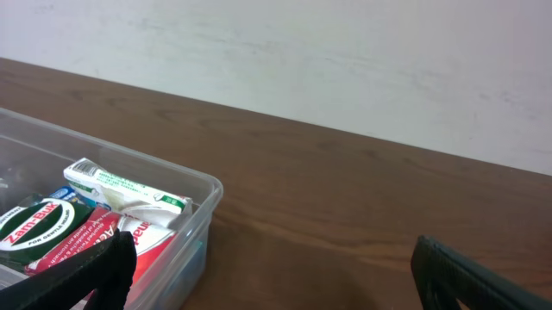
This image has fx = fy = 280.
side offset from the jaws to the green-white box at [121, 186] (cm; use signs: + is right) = -12.9
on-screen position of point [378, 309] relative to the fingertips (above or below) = below
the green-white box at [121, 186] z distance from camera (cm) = 23.5
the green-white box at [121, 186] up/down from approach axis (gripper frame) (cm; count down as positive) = 5.1
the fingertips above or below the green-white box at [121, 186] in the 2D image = below
